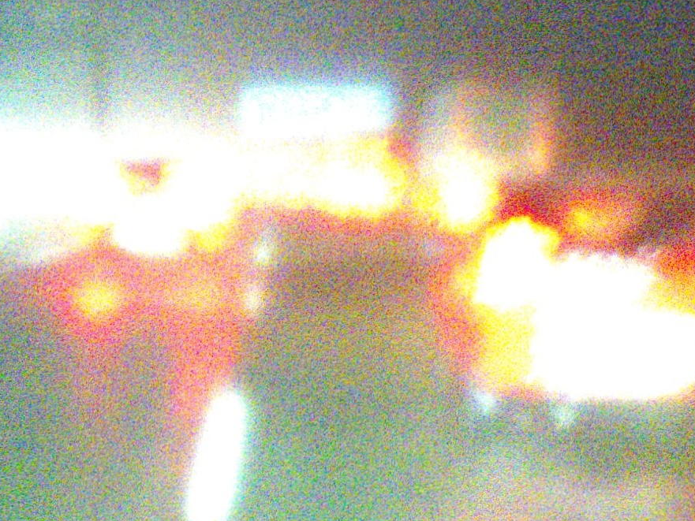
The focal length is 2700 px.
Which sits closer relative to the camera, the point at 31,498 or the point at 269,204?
the point at 31,498

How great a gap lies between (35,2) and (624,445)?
80.6ft

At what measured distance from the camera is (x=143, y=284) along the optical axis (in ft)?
120

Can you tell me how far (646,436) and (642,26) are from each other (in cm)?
2444

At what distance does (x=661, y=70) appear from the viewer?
3673cm

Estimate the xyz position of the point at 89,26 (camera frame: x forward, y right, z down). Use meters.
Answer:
(36.49, -3.49, -3.15)

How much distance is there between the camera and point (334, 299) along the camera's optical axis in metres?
36.8

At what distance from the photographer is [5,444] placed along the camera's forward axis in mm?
14238

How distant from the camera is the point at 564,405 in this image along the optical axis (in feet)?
41.9

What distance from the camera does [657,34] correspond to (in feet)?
120

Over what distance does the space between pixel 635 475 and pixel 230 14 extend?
2428 cm

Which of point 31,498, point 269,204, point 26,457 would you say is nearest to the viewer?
point 31,498

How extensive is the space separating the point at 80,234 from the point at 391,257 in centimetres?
455

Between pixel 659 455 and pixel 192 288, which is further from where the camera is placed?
pixel 192 288

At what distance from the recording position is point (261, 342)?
3679cm

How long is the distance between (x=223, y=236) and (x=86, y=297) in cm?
277

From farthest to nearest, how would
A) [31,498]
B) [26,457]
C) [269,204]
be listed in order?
[269,204]
[26,457]
[31,498]

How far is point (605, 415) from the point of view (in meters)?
12.8

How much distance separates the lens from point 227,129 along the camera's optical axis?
121 ft

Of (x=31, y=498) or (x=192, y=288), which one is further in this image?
(x=192, y=288)

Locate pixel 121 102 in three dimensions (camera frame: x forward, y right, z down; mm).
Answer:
(36621, -3062, -2144)

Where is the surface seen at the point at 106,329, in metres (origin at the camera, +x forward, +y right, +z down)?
(36.86, -3.28, 0.93)

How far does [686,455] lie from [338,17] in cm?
2430
